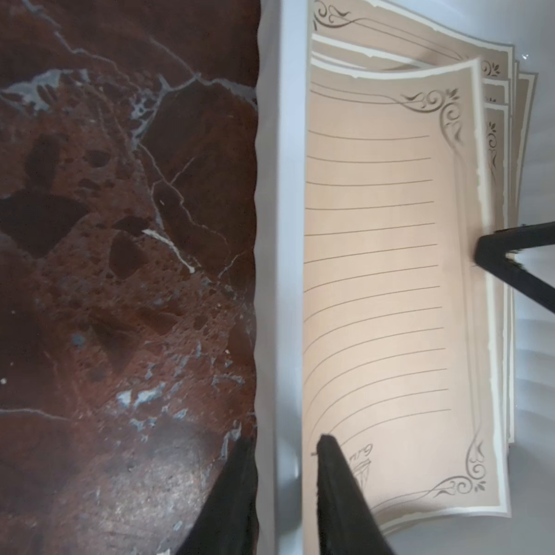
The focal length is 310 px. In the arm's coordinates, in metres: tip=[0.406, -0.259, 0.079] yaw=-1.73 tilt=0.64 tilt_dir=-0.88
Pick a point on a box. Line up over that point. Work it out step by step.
Box: pixel (282, 241)
Where the gripper would land: (286, 451)
Offset right in the image ≈ -0.005 m
Offset up in the image ≈ 0.059 m
Image right, in the arm's axes = (cos(yaw), sin(yaw)) = (cos(-1.73), sin(-1.73)) = (-0.159, -0.987)
Image up, in the arm's axes = (-sin(yaw), cos(yaw)) = (0.987, -0.159)
Move = offset right × image right + offset up × image up = -0.005 × (-0.159, -0.987) + 0.059 × (0.987, -0.159) = (0.059, -0.004) m
Goal = tip + move = (0.406, -0.259) + (0.059, -0.004) = (0.465, -0.263) m
Length of the move = √(0.059² + (-0.004)²) = 0.059 m
Already lined up (within 0.02 m)? 0.059 ≥ 0.02, so no
